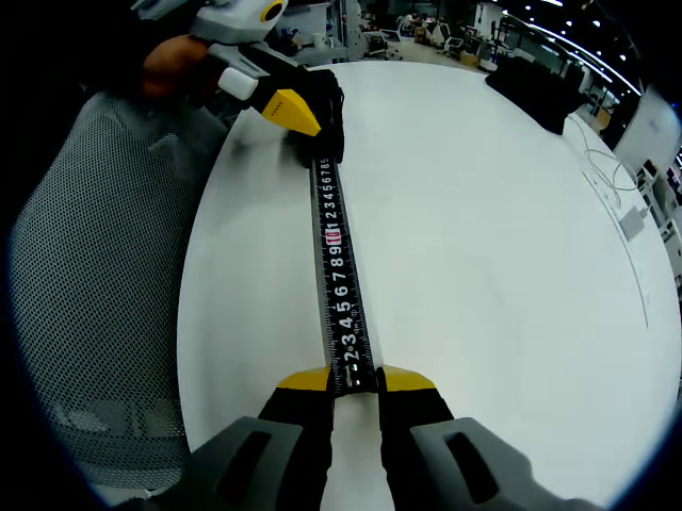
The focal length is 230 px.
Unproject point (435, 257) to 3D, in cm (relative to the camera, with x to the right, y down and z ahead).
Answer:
(6.3, -0.4, 15.6)

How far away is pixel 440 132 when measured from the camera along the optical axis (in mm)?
228

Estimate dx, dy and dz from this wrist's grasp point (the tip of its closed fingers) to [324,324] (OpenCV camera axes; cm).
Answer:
(-1.8, -2.6, 0.2)

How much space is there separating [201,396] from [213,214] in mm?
162

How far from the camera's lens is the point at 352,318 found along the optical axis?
122 millimetres

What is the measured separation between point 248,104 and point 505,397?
295mm

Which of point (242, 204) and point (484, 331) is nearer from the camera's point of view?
point (484, 331)

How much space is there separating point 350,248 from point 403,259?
4.0 cm

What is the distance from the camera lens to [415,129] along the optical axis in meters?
0.231

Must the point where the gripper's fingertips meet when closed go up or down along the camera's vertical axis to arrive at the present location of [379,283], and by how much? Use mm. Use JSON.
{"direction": "up", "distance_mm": 47}

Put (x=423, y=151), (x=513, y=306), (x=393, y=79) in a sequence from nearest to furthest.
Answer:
(x=513, y=306)
(x=423, y=151)
(x=393, y=79)

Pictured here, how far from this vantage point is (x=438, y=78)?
336 millimetres

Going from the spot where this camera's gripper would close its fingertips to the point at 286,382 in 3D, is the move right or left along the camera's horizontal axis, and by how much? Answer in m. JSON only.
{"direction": "left", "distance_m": 0.031}

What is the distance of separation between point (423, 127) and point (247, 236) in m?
0.236

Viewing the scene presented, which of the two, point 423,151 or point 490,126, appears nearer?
point 423,151

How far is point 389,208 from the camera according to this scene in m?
0.177

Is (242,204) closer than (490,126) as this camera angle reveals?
Yes

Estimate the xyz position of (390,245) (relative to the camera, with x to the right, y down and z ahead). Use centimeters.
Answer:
(3.0, -1.2, 16.2)

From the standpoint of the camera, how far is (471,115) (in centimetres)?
25.6

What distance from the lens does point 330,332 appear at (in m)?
0.119

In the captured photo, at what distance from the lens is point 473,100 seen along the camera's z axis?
28.7 centimetres

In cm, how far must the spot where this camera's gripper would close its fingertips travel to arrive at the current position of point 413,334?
4.1

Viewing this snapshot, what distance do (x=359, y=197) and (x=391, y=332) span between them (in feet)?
0.363

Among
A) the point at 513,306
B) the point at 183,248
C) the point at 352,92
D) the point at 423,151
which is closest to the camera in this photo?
the point at 513,306

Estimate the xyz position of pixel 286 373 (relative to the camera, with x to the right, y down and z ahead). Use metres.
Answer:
(-0.039, 0.070, 0.126)

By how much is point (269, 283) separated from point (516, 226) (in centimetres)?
21.6

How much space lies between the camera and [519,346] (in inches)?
4.79
